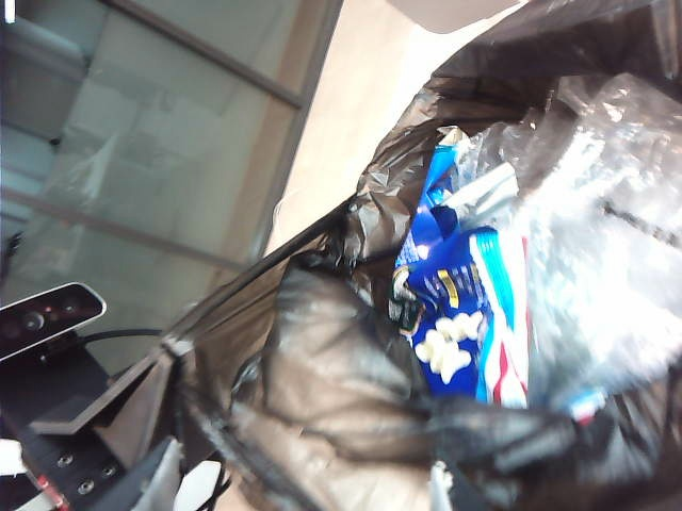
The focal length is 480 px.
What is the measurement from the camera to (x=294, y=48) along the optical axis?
2.967m

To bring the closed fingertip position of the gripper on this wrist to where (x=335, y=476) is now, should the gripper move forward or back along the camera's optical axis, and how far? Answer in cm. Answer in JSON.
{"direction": "forward", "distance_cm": 7.8}

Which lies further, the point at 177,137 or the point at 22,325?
the point at 177,137

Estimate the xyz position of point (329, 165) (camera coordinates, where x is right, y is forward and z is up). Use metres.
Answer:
(-0.091, 2.521, 0.461)

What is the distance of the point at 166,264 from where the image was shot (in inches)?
104.25

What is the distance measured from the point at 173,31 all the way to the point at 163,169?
727mm

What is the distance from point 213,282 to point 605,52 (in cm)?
273.0

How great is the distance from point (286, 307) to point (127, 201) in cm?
258.1

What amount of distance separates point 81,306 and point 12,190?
97.88 inches

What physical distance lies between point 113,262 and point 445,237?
2584 mm

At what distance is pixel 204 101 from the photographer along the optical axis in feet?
8.862

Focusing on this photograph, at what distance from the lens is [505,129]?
256 mm

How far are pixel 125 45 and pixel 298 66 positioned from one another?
979 mm

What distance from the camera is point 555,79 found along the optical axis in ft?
0.834

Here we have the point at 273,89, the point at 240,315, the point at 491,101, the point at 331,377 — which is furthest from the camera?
the point at 273,89

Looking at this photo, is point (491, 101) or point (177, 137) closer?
point (491, 101)

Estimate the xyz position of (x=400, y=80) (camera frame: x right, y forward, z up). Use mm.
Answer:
(242, 2224, 796)

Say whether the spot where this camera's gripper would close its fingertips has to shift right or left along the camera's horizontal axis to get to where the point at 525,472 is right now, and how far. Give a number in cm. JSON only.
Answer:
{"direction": "right", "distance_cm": 6.4}

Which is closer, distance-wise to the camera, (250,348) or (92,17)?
(250,348)

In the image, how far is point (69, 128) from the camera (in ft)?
7.815

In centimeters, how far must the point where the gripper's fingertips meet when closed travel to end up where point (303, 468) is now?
8.9

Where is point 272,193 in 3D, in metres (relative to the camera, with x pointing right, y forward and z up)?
(-0.449, 2.898, 0.364)

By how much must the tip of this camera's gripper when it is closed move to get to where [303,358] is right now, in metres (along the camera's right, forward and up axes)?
(-0.008, 0.092, -0.003)

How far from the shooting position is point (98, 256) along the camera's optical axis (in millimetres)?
2474

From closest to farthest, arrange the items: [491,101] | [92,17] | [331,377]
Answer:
1. [331,377]
2. [491,101]
3. [92,17]

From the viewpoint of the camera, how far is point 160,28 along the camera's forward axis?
254.0cm

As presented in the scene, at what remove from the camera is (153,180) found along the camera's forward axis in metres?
2.588
